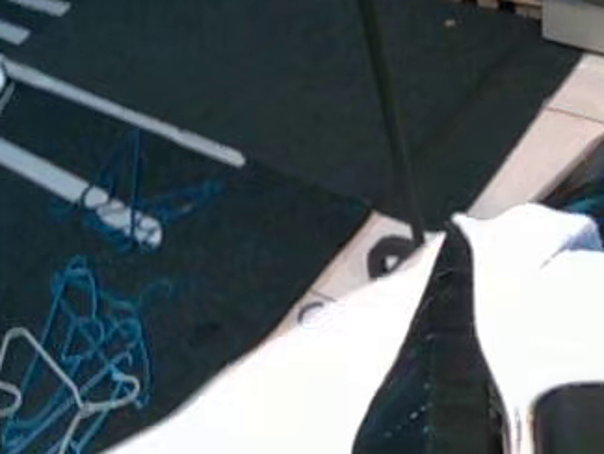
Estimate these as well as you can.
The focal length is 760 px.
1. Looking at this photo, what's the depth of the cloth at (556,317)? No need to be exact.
Roughly 0.07 meters.
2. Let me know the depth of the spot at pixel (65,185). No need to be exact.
Roughly 1.39 meters.
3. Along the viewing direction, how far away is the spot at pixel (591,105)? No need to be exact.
Roughly 1.30 meters.
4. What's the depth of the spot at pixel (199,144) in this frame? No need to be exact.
Roughly 1.39 meters.
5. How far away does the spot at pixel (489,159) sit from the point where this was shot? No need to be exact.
Roughly 1.24 meters.
